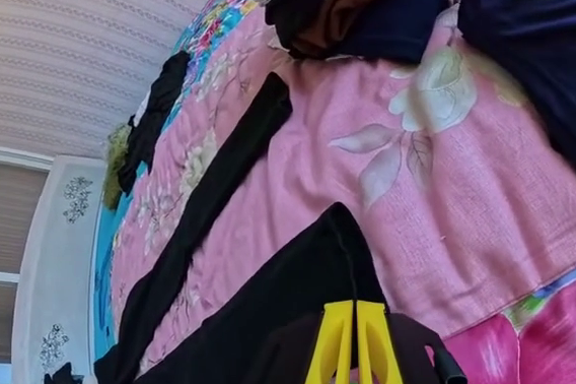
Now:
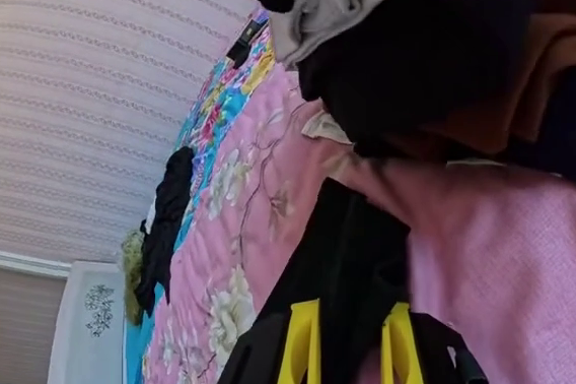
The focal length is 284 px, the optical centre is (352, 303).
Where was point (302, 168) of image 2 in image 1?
[262, 64]
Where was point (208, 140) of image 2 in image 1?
[205, 47]
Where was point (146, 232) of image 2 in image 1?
[134, 125]
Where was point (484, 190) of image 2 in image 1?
[333, 69]
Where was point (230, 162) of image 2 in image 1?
[219, 61]
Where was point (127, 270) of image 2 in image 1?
[111, 159]
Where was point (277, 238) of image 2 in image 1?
[240, 106]
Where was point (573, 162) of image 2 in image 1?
[362, 49]
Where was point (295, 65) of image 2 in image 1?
[264, 5]
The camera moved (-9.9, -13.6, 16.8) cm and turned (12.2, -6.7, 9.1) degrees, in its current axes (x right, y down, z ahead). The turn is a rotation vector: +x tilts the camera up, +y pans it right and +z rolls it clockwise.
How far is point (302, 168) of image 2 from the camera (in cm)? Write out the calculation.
In image 1: (262, 64)
Lens distortion: too large to triangulate
Estimated depth ≈ 27.1 cm
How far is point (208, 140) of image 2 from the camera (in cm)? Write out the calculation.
In image 1: (205, 47)
Lens distortion: too large to triangulate
Estimated depth ≈ 68.7 cm
